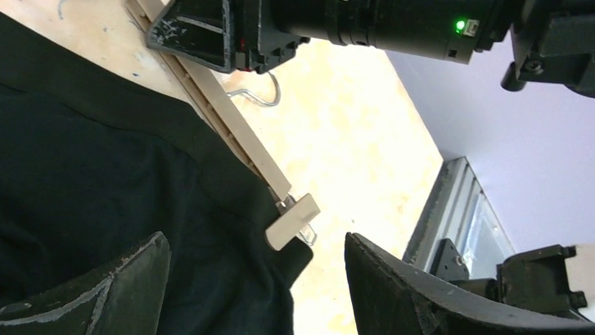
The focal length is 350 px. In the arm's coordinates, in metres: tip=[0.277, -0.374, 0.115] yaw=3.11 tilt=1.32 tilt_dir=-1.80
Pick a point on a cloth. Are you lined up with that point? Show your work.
Cloth: pixel (54, 187)
Where the gripper would land if lowered straight down: (162, 274)
Error right in the image ≈ -0.070 m
Error up in the image ≈ 0.037 m
Image right, in the arm's axes = (cos(yaw), sin(yaw)) = (cos(3.11), sin(3.11)) = (-1.000, 0.032)
Image up, in the arm's axes = (-sin(yaw), cos(yaw)) = (-0.032, -1.000)
Move = error right × image right + error up × image up = -0.070 × (-1.000, 0.032) + 0.037 × (-0.032, -1.000) = (0.069, -0.039) m
Target = tip + move = (0.277, -0.374) + (0.069, -0.039) = (0.346, -0.413) m
Distance to move = √(0.069² + (-0.039)²) = 0.079 m
Lined up (within 0.02 m)? 0.079 ≥ 0.02, so no
